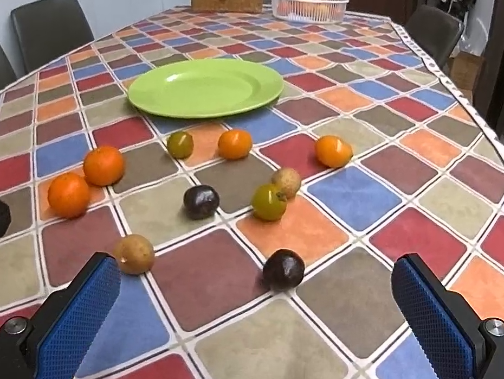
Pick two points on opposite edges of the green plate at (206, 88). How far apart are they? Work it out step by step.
True size ~ 21.9 cm
Opposite edges: (127, 94), (285, 84)
Apparent size = sqrt((285 - 127)**2 + (94 - 84)**2) = 158 px
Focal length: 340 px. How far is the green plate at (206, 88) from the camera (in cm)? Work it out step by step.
Distance from the camera = focal length * true size / apparent size = 340 * 21.9 / 158 = 47.1 cm
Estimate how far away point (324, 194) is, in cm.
29.2
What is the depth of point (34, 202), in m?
0.27
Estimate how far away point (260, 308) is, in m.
0.20
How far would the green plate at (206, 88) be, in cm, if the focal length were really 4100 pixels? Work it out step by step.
Distance from the camera = focal length * true size / apparent size = 4100 * 21.9 / 158 = 568.3 cm
